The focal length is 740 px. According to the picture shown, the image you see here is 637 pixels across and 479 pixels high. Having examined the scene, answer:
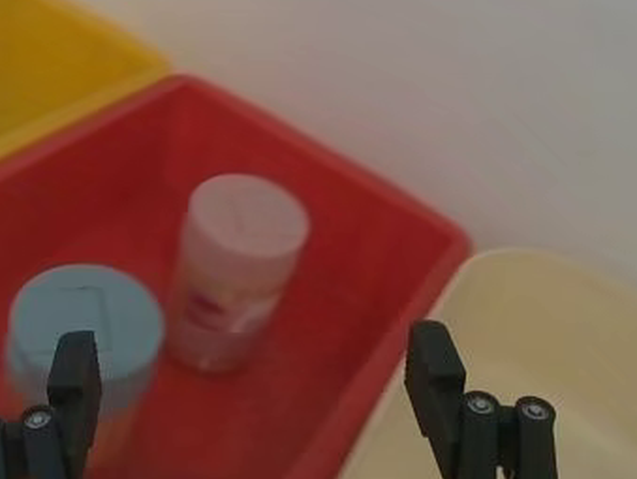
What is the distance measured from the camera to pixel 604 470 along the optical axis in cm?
40.0

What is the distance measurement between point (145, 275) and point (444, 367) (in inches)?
10.43

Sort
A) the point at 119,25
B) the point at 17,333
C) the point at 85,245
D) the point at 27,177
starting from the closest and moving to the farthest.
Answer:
the point at 17,333 → the point at 27,177 → the point at 85,245 → the point at 119,25

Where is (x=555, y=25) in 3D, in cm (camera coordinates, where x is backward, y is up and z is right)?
(-37.8, 10.7, 11.7)

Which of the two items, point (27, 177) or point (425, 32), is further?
point (425, 32)

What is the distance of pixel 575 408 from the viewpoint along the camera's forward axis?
405 mm

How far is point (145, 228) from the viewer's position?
42.4cm

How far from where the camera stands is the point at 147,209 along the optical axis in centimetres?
43.3

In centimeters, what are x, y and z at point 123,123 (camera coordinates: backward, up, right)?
(-38.5, 6.3, -10.5)

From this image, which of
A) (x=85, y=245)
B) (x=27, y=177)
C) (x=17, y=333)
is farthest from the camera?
(x=85, y=245)

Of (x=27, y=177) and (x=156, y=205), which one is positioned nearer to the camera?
(x=27, y=177)

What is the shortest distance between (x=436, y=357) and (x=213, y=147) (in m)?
0.283

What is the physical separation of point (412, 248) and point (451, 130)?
0.076 metres

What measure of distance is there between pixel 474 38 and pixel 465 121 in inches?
1.86

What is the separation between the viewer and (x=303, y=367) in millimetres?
386

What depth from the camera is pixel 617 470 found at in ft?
1.320

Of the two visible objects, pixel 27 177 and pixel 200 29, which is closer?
pixel 27 177

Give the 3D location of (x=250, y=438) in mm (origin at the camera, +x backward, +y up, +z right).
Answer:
(-348, -92, -32)

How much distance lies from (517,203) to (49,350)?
0.282 meters

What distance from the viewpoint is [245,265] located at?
12.50 inches

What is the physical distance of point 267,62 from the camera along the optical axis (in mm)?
454

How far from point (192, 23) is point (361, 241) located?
0.183 m

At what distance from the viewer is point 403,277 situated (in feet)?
1.341
